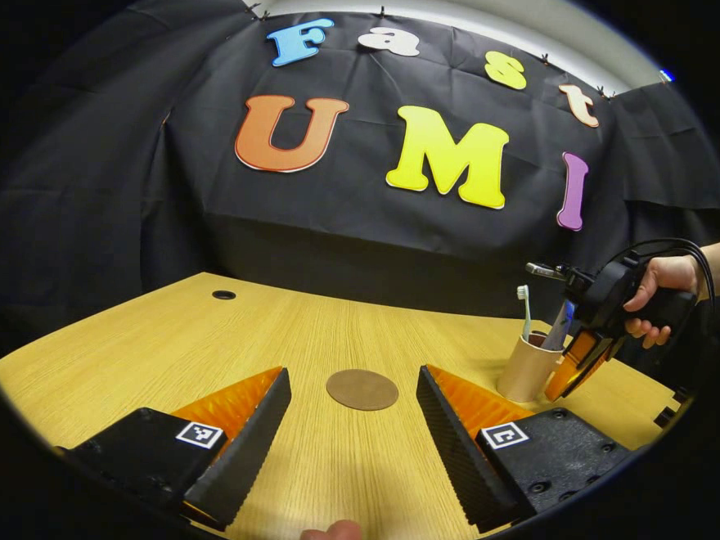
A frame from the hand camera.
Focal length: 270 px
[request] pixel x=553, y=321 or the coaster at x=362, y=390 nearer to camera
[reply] the coaster at x=362, y=390
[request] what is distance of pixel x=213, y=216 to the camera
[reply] about 0.587m
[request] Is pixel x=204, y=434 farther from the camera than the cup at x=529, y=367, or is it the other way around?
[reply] the cup at x=529, y=367
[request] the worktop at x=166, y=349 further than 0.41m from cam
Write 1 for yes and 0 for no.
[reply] 0
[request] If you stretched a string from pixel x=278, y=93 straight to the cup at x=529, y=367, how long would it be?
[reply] about 0.893m
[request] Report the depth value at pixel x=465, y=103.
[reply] about 0.585m
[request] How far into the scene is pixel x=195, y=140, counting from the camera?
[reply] about 0.525m
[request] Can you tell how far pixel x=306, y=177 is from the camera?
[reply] about 0.603m
